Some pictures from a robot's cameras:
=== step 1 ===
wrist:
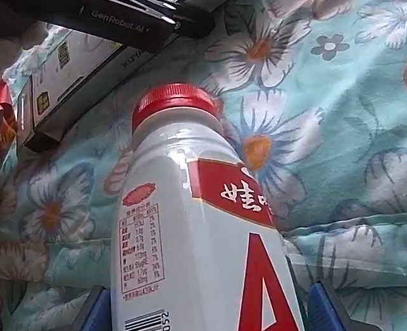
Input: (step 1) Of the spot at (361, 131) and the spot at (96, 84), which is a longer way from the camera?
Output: the spot at (96, 84)
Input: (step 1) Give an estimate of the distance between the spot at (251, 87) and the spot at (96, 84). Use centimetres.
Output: approx. 10.7 centimeters
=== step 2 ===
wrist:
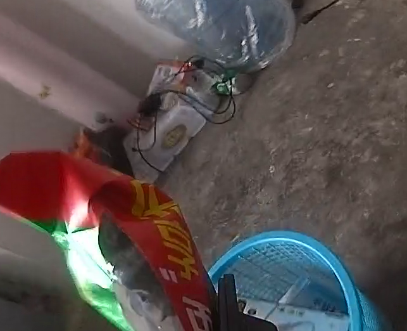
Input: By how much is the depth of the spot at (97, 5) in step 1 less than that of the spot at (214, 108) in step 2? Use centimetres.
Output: 89.8 centimeters
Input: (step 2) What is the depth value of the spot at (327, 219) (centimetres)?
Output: approx. 64.1 centimeters
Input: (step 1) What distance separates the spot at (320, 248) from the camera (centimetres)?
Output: approx. 13.6 centimeters
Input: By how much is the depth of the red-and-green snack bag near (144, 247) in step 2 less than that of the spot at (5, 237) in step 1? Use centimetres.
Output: 14.2 centimeters
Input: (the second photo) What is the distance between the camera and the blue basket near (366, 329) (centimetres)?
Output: approx. 33.2 centimeters
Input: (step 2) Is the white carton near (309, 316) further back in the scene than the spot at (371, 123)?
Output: no
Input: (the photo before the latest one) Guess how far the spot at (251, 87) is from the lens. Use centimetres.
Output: approx. 19.7 centimeters
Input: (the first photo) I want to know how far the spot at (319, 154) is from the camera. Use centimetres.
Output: approx. 14.8 centimeters
